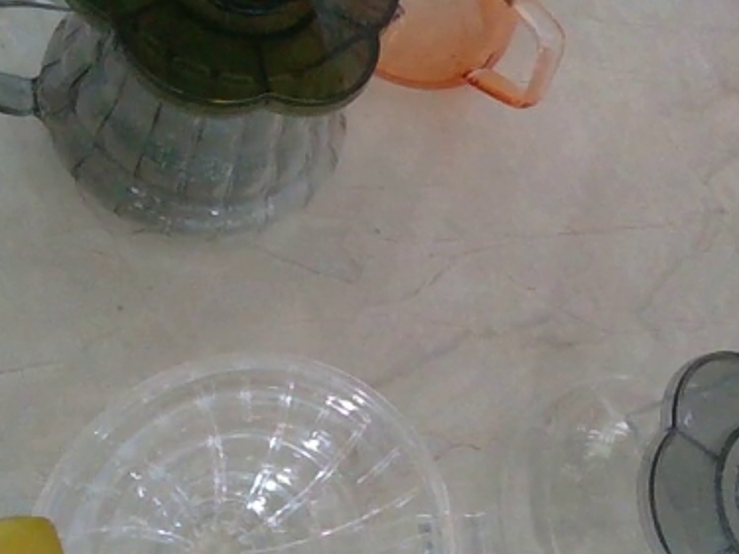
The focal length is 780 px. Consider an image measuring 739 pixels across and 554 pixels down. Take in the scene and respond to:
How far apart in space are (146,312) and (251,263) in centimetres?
4.3

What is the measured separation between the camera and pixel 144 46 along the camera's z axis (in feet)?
0.68

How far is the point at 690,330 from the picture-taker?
1.182 ft

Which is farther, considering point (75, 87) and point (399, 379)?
point (399, 379)

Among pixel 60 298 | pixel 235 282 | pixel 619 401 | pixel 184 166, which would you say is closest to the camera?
pixel 184 166

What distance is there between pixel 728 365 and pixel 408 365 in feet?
0.41

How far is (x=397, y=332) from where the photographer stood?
1.027ft

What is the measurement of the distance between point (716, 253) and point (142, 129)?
283 mm

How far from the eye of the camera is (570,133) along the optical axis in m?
0.37

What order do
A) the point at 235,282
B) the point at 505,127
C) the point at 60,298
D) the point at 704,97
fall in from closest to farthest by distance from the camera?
1. the point at 60,298
2. the point at 235,282
3. the point at 505,127
4. the point at 704,97

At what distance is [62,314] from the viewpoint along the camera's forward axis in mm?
277

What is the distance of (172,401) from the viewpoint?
277 millimetres

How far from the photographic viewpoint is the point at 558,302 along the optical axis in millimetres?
342

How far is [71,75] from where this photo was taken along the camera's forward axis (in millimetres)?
259

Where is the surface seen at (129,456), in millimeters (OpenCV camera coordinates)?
(-80, 60, 268)

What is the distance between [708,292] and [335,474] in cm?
20.9

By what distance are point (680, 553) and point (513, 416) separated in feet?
0.38

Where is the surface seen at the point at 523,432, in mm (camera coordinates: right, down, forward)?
(64, 64, 317)

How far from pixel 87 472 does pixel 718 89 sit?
0.37 m

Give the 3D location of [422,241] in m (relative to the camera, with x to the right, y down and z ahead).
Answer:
(0.023, -0.015, 0.330)

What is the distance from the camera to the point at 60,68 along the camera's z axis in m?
0.27

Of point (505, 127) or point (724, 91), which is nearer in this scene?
point (505, 127)

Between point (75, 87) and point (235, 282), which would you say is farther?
point (235, 282)
